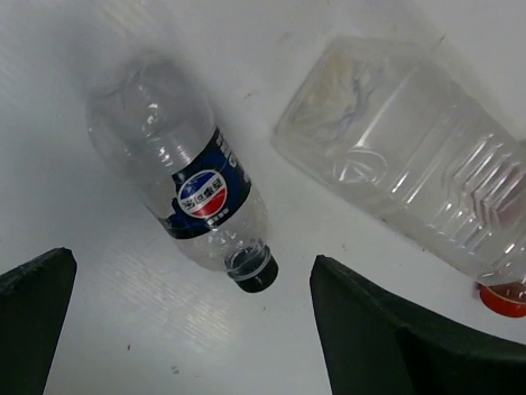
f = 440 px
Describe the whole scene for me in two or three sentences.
Two clear plastic bottles lie on a pale, slightly marked surface, seen from above. The one on the left has a dark label and a black cap, while the one on the right is larger, boxy and ribbed, and runs toward the right edge near something red. Two dark gripper fingers reach in from the bottom of the picture.
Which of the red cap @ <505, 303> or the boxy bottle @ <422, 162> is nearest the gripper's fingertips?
the boxy bottle
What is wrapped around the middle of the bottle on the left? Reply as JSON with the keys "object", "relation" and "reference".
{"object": "dark blue label with a red, white and blue round logo", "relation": "on", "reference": "clear bottle on the left"}
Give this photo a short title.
Plastic bottles before a gripper
